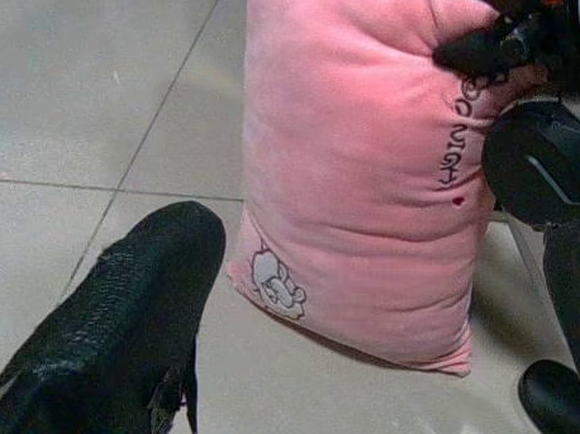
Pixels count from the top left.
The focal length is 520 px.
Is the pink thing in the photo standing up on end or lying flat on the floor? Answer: Standing up on end
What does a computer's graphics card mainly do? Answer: It processes and produces the images shown on the screen.
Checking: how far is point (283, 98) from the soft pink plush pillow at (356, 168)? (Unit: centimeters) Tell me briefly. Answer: As the crow flies, point (283, 98) to the soft pink plush pillow at (356, 168) is 8.3 centimeters.
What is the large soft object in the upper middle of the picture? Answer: It is a pink plush pillow.
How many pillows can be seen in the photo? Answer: There is one pillow.
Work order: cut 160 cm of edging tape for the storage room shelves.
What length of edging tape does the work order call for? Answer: 160 cm
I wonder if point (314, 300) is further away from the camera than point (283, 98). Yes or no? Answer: yes
